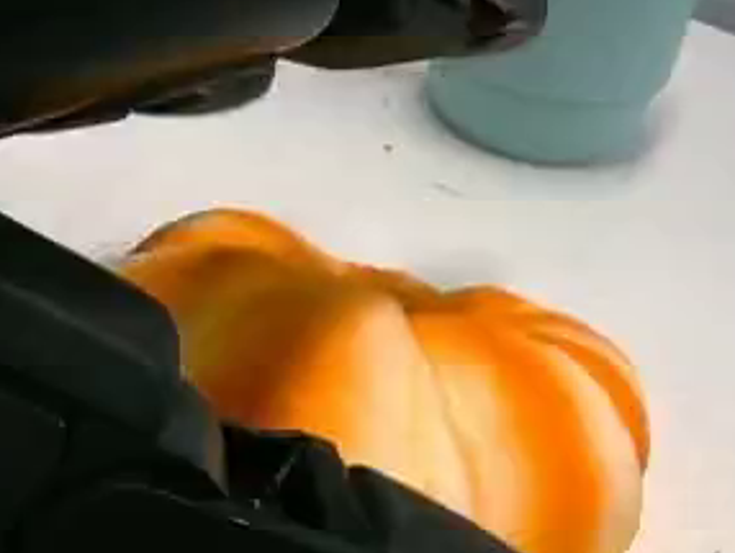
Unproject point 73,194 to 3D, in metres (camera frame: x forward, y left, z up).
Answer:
(0.255, 0.074, 0.021)

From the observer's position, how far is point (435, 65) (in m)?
0.302

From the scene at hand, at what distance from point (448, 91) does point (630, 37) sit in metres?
0.055

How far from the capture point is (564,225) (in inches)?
10.72

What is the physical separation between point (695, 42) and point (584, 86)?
139 mm

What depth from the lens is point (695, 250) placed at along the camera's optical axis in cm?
27.1

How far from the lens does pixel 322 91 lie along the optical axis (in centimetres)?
31.7

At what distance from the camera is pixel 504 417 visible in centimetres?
13.7

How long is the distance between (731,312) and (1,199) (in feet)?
0.598

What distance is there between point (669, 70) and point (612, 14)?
0.039m

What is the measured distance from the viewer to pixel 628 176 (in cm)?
29.8

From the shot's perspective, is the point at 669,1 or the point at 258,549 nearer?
the point at 258,549

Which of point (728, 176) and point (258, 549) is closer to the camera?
point (258, 549)

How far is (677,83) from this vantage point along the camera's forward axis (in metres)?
0.356

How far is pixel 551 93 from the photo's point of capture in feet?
0.911

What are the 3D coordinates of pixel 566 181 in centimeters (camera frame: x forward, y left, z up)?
(29.2, -5.7, 2.7)
